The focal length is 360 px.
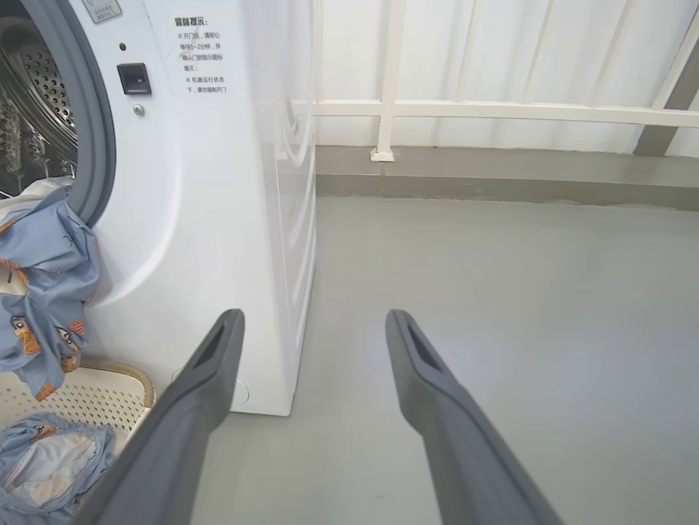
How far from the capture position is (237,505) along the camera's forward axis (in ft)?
1.41

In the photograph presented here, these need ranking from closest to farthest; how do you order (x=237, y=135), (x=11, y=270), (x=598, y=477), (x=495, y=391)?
(x=237, y=135) → (x=11, y=270) → (x=598, y=477) → (x=495, y=391)

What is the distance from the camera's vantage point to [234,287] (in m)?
0.35

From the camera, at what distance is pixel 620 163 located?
115.0cm

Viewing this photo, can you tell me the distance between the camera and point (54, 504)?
0.37m

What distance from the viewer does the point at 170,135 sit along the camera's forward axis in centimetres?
27.5

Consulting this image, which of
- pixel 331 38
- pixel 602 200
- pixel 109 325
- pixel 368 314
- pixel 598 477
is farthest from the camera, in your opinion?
pixel 602 200

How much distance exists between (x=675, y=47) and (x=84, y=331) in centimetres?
148.5

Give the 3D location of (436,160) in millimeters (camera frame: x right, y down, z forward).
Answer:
(262, -310, 1130)

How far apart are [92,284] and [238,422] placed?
0.30 m

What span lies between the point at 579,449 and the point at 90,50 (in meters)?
0.71

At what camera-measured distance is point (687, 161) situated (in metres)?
1.18

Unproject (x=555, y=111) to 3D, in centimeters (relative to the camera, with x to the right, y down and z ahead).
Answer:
(55.2, -40.7, 102.3)

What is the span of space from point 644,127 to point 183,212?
4.714ft

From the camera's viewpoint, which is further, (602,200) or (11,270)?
(602,200)

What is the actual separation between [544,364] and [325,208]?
65.2 cm

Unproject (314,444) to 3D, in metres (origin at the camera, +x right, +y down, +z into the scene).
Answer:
(-0.049, 0.255, 0.501)

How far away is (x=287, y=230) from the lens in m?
0.40

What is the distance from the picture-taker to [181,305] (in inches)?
14.60

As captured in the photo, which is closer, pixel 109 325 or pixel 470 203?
pixel 109 325

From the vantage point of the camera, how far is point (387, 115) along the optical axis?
1.01m

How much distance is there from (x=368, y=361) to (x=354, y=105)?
705 millimetres
